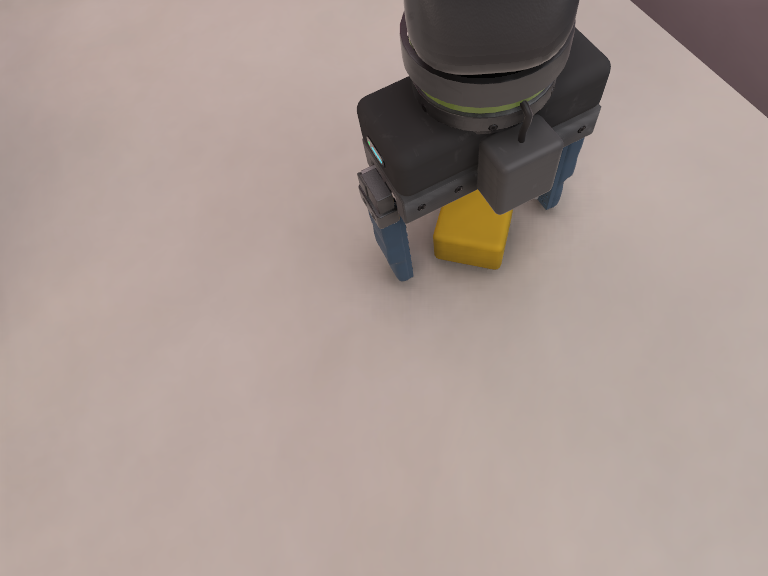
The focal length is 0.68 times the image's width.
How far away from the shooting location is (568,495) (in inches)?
11.25

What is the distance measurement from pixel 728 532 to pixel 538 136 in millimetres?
223

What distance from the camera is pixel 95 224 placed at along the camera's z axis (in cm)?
40.7

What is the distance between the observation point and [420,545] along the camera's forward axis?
28.4 centimetres

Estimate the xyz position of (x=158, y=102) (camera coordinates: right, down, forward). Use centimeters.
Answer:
(-19.6, -16.1, 45.7)

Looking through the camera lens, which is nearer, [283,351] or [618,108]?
[283,351]

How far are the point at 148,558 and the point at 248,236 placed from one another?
0.212m

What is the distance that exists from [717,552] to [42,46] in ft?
2.186

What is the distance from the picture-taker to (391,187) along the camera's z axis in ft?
0.838

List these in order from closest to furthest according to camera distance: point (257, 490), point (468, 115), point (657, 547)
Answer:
1. point (468, 115)
2. point (657, 547)
3. point (257, 490)

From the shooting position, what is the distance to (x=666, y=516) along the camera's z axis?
0.276 m

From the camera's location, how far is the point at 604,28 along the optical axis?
43.0 cm

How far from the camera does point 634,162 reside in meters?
0.372

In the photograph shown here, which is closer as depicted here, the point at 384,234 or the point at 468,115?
the point at 468,115

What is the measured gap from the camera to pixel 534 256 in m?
0.350

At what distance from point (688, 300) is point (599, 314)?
2.14 inches

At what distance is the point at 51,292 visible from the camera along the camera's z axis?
38.5cm

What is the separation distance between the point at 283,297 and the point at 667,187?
0.895 feet

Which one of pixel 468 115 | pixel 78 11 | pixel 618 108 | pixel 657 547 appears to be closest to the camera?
pixel 468 115

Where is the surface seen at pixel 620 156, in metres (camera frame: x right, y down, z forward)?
(0.168, -0.094, 0.375)

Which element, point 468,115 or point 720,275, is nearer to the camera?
point 468,115

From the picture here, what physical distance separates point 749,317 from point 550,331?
0.382 ft

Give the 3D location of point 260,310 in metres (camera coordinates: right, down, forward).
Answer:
(-0.084, 0.015, 0.357)
